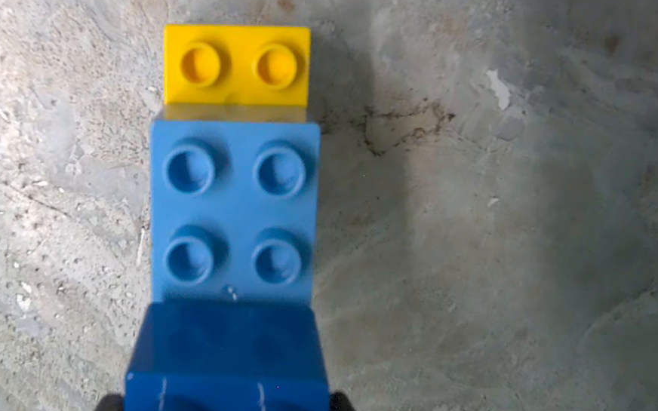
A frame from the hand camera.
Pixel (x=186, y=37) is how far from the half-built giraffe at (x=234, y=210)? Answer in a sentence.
In the real scene, the half-built giraffe at (x=234, y=210) and pixel (x=186, y=37) are separated by 3.6 centimetres, point to point.

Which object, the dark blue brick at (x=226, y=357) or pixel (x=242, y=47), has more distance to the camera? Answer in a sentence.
As for the dark blue brick at (x=226, y=357) and pixel (x=242, y=47), the farther away is pixel (x=242, y=47).

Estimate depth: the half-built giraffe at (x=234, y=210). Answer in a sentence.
In this image, the depth of the half-built giraffe at (x=234, y=210) is roughly 9.2 centimetres.

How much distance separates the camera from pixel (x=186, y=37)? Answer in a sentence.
From the lens, pixel (x=186, y=37) is about 9.9 centimetres away.

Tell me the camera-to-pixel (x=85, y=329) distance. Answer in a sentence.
The range from the camera to pixel (x=85, y=329) is 16.5 centimetres.

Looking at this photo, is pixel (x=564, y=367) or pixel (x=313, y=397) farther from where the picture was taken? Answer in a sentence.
Of pixel (x=564, y=367) and pixel (x=313, y=397), the one with the larger depth is pixel (x=564, y=367).

